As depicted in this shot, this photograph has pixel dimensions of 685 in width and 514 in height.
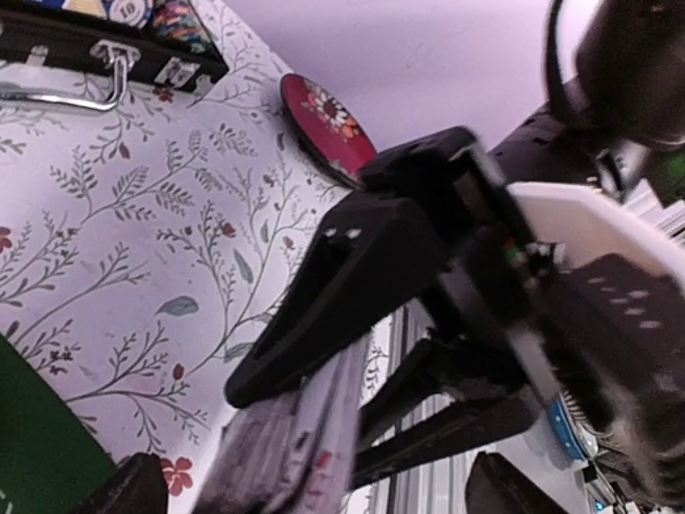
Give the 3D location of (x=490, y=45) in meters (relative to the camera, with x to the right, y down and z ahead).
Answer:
(0.200, -0.280, 0.530)

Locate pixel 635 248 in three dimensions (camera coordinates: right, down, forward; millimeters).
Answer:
(61, -2, 79)

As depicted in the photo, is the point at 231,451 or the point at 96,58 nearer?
the point at 231,451

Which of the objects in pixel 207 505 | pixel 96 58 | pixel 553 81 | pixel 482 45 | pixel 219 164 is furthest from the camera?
pixel 482 45

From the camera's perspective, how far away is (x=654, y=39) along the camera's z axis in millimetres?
98

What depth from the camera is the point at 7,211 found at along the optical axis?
15.5cm

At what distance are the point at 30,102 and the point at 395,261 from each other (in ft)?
0.661

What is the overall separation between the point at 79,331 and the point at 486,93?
571 mm

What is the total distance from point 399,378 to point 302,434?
7.7cm

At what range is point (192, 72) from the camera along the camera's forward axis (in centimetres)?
28.3

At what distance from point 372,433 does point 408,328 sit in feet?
0.764

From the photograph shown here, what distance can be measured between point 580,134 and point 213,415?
19.5cm

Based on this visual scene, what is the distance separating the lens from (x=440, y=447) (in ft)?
0.437

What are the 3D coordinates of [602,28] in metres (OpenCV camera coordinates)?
(0.086, -0.073, 0.116)

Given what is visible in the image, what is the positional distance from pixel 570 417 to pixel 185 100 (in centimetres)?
65.3

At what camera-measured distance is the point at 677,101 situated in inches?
4.21

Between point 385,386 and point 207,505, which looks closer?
point 207,505

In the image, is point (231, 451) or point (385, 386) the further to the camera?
point (385, 386)

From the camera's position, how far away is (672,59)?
97 mm

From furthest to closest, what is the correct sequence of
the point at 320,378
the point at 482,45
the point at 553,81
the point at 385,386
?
the point at 482,45 → the point at 385,386 → the point at 553,81 → the point at 320,378

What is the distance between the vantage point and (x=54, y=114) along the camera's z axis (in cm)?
19.9

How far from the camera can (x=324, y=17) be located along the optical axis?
537mm

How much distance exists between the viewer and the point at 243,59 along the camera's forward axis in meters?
0.424
